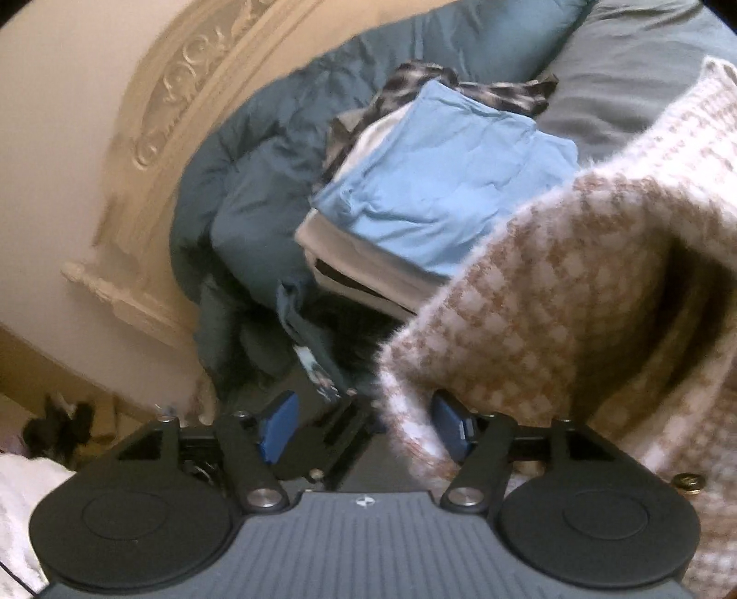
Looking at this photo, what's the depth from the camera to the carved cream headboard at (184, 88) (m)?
approx. 0.798 metres
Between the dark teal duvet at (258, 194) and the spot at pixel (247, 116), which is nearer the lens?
the dark teal duvet at (258, 194)
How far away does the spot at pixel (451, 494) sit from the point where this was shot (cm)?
approx. 6.1 centimetres
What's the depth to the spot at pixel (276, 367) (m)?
approx. 0.733 metres
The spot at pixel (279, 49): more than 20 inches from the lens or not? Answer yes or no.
yes
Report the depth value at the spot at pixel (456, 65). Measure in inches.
approx. 21.3 inches
